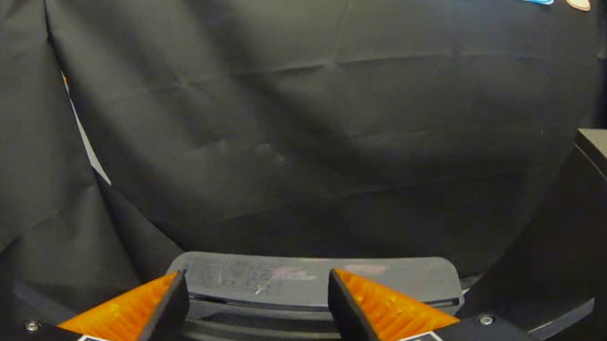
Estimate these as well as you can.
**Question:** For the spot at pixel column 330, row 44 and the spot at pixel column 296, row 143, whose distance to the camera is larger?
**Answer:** Between the spot at pixel column 330, row 44 and the spot at pixel column 296, row 143, the greater distance from the camera belongs to the spot at pixel column 296, row 143.

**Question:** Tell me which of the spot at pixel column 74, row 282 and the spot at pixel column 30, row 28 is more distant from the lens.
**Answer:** Measured from the camera, the farther of the spot at pixel column 74, row 282 and the spot at pixel column 30, row 28 is the spot at pixel column 74, row 282.

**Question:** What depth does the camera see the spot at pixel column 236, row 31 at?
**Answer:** From the lens, the spot at pixel column 236, row 31 is about 54.5 centimeters away.

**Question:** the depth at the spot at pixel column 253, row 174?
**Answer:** Measured from the camera, the spot at pixel column 253, row 174 is 74.0 centimeters away.

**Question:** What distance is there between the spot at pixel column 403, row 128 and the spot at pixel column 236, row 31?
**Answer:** The estimated distance from the spot at pixel column 236, row 31 to the spot at pixel column 403, row 128 is 47.0 centimeters.

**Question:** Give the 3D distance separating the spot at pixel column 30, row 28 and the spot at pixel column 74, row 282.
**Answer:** Taking depth into account, the spot at pixel column 30, row 28 and the spot at pixel column 74, row 282 are 68.0 centimeters apart.

